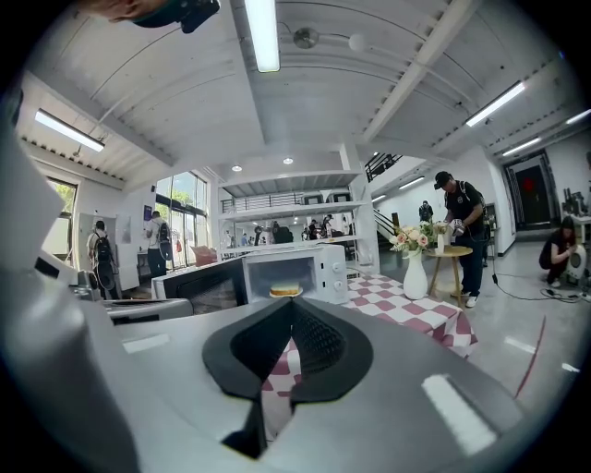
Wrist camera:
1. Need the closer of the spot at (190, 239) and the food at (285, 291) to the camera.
The food at (285, 291) sits closer.
